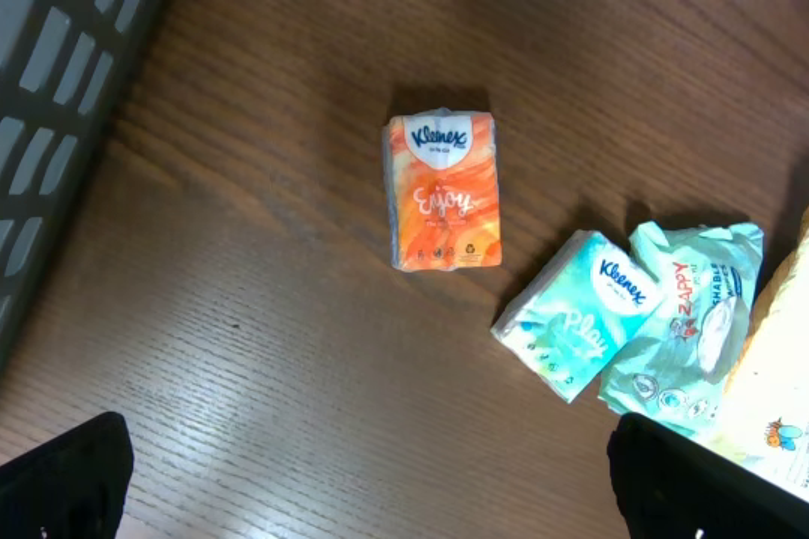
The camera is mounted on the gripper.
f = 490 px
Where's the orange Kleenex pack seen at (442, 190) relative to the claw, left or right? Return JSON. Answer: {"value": "right"}
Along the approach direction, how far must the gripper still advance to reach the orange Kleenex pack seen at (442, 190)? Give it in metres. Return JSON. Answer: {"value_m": 0.15}
